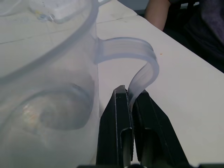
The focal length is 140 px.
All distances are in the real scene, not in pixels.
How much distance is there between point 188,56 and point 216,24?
29.2 cm

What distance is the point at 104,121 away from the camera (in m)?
0.06

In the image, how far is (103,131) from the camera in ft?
0.20

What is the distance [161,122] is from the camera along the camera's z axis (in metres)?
0.06

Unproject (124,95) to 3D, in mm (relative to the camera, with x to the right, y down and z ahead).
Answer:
(8, 6, 75)

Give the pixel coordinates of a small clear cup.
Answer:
(45, 88)

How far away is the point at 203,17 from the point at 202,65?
32.5cm

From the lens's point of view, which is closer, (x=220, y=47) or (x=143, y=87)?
(x=143, y=87)

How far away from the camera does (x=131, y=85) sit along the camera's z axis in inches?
3.13

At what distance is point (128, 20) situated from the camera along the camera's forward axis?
315 millimetres

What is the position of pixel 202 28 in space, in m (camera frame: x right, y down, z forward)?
(0.307, -0.183, 0.453)

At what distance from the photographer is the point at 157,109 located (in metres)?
0.07

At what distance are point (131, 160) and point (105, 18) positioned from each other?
0.972 feet

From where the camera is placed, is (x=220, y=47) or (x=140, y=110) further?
(x=220, y=47)

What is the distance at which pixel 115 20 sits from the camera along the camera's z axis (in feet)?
1.00

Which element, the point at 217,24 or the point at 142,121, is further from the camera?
the point at 217,24

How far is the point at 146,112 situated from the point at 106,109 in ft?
0.06

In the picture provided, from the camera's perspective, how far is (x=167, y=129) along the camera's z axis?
0.06 m
